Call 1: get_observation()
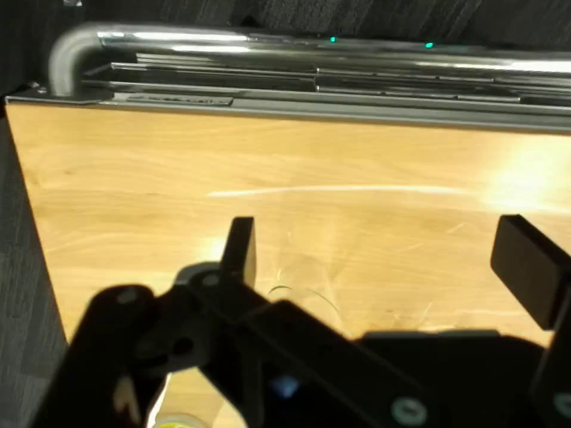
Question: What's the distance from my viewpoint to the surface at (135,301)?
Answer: 10.7 cm

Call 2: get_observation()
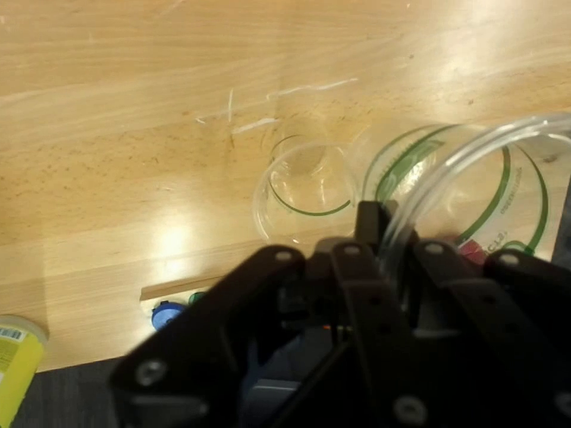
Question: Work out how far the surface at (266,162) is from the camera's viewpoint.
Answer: 39.4 cm

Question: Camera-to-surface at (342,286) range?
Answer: 10.7 cm

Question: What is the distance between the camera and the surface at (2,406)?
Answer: 38.6 cm

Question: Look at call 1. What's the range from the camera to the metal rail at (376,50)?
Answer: 34.9 cm

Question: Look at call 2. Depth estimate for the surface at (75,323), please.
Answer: 47.0 cm

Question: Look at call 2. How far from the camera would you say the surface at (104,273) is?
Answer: 43.9 cm

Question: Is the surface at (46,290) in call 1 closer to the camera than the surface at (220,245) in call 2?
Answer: no

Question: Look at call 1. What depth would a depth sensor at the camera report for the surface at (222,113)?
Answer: 36.2 cm

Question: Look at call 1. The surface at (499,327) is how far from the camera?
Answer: 44.5 cm

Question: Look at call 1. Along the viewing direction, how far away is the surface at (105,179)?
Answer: 39.3 cm

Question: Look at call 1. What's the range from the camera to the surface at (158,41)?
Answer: 35.6 cm

